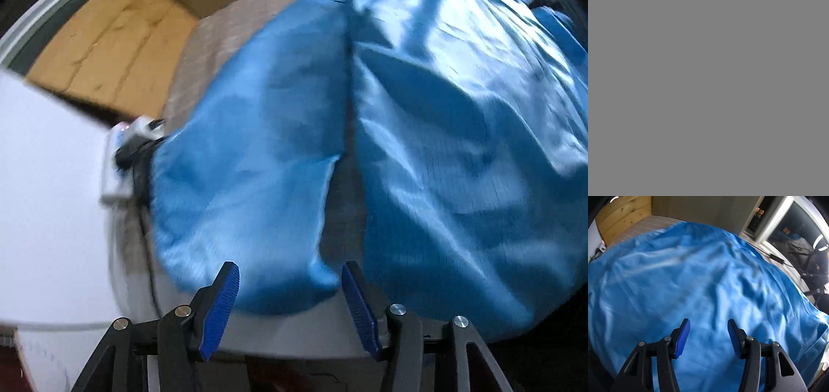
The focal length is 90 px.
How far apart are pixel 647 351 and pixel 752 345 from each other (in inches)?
3.66

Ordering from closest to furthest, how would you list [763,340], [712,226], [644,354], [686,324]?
[644,354] < [686,324] < [763,340] < [712,226]

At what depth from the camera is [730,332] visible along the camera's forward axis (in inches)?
4.01

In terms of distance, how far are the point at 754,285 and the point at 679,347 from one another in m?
0.206

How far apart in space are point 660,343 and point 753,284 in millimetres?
219

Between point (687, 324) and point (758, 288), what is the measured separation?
18.6 centimetres

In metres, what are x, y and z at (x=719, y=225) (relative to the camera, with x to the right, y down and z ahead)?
(0.039, -0.261, 0.268)

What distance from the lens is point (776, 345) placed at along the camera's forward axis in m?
0.061

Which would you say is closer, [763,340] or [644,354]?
[644,354]

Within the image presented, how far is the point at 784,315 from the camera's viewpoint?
19.1 cm

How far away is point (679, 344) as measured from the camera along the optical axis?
75 mm

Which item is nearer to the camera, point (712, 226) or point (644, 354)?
point (644, 354)

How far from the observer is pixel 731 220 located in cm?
23.1

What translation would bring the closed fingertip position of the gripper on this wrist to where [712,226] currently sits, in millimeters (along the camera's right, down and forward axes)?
(12, -275, 126)

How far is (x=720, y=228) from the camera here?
0.277m

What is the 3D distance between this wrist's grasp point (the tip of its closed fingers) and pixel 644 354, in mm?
95

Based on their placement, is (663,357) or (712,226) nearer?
(663,357)

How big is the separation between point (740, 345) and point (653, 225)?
0.614 metres

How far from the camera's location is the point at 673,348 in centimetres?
6.7

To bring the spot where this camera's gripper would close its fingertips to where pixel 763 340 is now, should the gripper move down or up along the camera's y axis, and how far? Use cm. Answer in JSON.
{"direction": "down", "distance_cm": 5.8}

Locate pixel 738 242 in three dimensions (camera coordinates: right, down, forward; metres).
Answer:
(0.100, -0.179, 0.262)

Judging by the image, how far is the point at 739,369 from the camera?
0.130 m

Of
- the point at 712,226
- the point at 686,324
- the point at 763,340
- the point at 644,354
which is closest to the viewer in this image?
the point at 644,354

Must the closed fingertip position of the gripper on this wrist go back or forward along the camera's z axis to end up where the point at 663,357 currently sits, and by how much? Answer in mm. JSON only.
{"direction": "back", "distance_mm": 77}

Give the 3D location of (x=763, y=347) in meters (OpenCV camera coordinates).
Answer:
(0.051, 0.048, 0.067)

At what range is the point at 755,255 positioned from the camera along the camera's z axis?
25.9 cm
